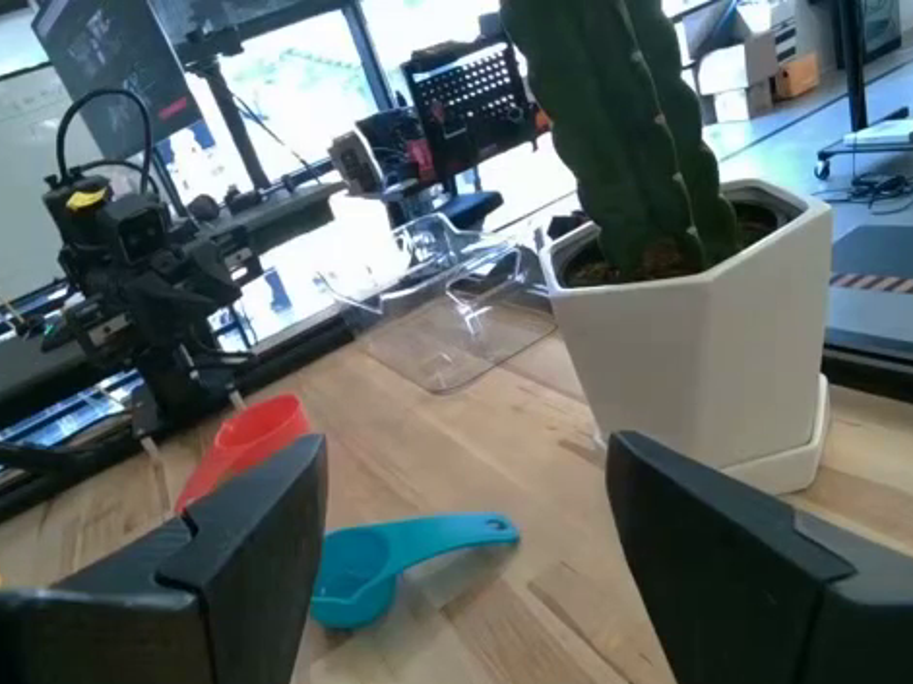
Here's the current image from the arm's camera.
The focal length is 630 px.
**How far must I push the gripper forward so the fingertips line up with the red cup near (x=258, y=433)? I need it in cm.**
37.1cm

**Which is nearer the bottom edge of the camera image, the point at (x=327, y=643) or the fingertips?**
the point at (x=327, y=643)

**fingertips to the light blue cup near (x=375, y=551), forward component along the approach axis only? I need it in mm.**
210mm

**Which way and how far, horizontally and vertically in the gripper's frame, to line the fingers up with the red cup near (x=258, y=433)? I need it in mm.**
141mm to the left; 193mm down

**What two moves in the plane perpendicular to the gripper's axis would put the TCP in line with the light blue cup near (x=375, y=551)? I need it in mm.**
34mm to the left; 185mm down

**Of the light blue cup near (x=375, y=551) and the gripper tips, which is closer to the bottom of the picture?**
the light blue cup near (x=375, y=551)

